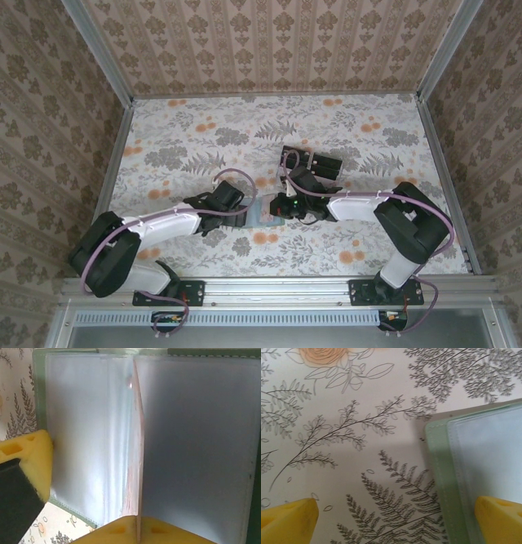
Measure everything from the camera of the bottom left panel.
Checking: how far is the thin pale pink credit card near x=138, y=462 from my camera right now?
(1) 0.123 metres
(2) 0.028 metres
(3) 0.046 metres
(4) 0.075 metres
1
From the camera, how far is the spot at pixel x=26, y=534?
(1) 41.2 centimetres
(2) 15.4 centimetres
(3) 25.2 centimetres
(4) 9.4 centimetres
3
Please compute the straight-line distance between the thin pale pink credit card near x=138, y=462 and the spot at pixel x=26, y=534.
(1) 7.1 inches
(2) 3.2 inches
1
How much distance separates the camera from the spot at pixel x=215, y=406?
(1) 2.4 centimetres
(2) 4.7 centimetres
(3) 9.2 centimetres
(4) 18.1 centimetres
3
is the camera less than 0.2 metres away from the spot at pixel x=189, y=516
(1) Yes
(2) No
1
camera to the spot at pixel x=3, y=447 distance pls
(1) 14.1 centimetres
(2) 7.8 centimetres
1
